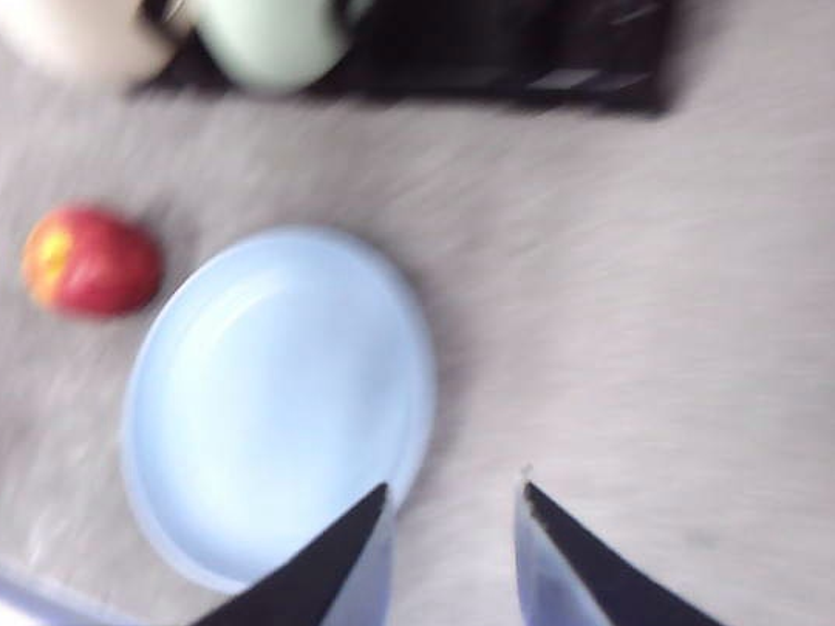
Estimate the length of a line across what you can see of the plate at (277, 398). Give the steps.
Real size ~ 19.6 cm
Edges: (124, 475), (424, 321)
Size in the image = sqrt((424 - 124)**2 + (475 - 321)**2) = 337 px
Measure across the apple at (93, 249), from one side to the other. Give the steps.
Real size ~ 7.0 cm
Edges: (88, 317), (98, 205)
Size in the image = sqrt((98 - 88)**2 + (317 - 205)**2) = 112 px
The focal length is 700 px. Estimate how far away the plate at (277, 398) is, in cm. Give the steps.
Distance from the camera = focal length * real size / size in the image = 700 * 19.6 / 337 = 40.7 cm
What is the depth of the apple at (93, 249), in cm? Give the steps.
Distance from the camera = focal length * real size / size in the image = 700 * 7.0 / 112 = 43.8 cm
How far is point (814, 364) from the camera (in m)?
0.300
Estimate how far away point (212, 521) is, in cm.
39.8
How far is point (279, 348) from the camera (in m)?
0.412
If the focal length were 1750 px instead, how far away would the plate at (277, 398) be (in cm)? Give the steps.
Distance from the camera = focal length * real size / size in the image = 1750 * 19.6 / 337 = 101.8 cm
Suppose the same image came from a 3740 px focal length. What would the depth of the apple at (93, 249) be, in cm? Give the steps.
Distance from the camera = focal length * real size / size in the image = 3740 * 7.0 / 112 = 233.8 cm
